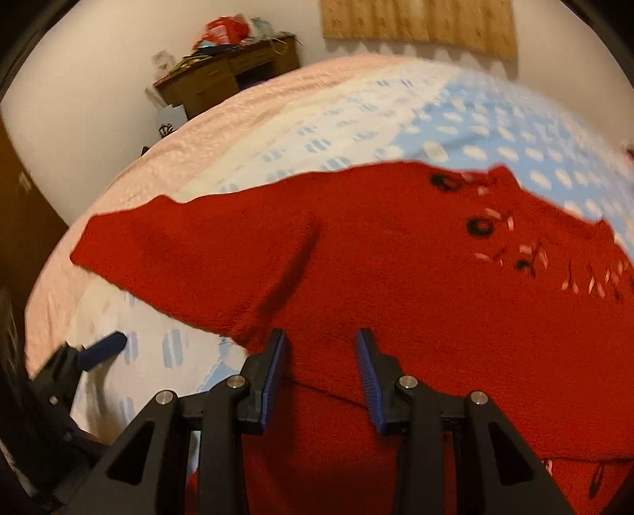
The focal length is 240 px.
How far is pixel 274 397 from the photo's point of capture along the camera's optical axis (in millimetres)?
81

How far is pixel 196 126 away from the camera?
1.210 feet

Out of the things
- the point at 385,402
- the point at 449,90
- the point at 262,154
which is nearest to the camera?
the point at 385,402

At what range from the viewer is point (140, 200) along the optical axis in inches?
10.88

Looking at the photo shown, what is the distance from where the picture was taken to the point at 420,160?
0.207m

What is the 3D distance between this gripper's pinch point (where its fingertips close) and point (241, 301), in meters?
0.055

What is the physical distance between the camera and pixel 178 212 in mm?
219

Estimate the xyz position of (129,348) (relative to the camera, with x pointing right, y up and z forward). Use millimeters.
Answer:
(-156, -62, 148)

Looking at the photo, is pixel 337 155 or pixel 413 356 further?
pixel 337 155

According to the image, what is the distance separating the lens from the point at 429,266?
0.139 metres

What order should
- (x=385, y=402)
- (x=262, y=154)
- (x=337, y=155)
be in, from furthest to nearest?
(x=262, y=154) → (x=337, y=155) → (x=385, y=402)

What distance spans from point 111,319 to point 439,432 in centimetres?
26.0

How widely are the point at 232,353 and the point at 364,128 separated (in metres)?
0.284

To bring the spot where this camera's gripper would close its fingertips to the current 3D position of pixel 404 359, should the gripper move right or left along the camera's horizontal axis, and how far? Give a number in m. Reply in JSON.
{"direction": "right", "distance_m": 0.041}

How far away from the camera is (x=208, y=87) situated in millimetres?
1141

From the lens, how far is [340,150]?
0.794ft

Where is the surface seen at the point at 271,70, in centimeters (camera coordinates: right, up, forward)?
(-40.2, 170.7, 149.9)

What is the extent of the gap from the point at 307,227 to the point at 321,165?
3.84 inches

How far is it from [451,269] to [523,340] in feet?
0.213

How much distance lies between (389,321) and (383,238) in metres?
0.058

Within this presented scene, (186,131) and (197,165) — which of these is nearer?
(197,165)

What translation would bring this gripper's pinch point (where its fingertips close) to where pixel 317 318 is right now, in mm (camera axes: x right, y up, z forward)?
(-2, 12, 2)

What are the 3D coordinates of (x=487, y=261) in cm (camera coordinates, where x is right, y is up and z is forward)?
(11.2, 0.8, 13.4)

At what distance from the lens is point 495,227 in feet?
0.485

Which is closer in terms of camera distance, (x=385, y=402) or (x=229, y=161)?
(x=385, y=402)

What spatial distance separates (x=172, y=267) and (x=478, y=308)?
0.223m

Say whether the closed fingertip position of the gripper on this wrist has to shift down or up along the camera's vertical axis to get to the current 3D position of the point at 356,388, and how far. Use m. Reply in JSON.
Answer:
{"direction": "down", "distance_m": 0.019}
